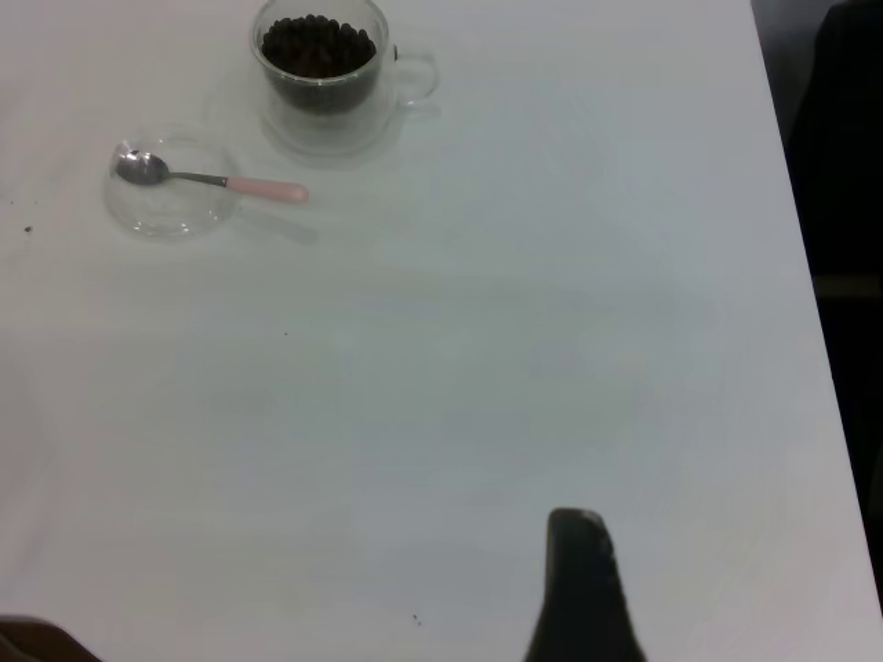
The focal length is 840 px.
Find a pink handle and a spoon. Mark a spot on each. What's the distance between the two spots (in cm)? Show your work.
Pink handle: at (283, 192), depth: about 56.3 cm
Spoon: at (142, 168), depth: about 56.2 cm
Offset across the image: about 9.4 cm
Depth offset = 56.3 - 56.2 = 0.1 cm
Distance = sqrt(offset across the image^2 + depth offset^2) = sqrt(9.4^2 + 0.1^2) = 9.4 cm
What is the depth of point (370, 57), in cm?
55.4
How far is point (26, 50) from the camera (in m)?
0.608
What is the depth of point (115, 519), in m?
0.457
